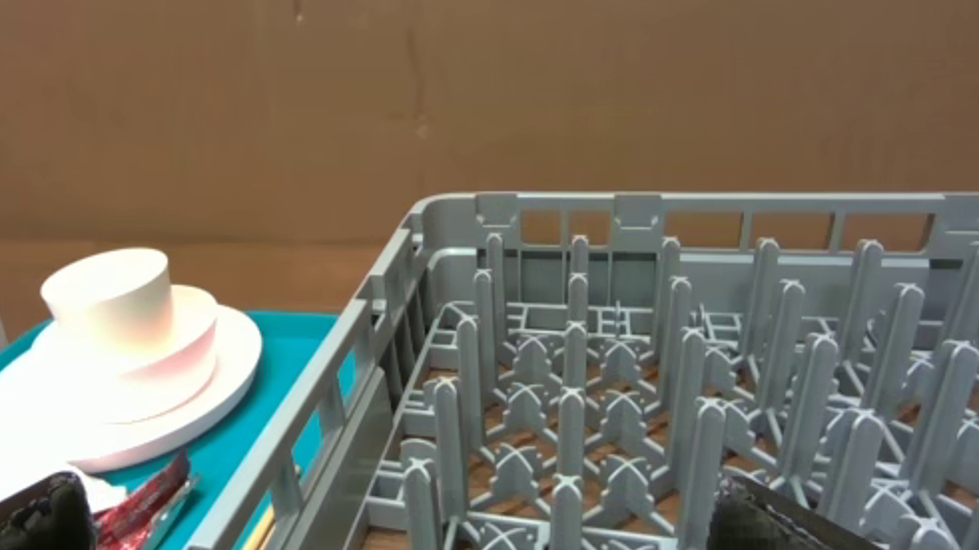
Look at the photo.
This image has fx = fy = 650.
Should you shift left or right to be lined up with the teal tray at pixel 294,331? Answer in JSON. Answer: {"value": "left"}
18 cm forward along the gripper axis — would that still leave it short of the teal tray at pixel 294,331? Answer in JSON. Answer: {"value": true}
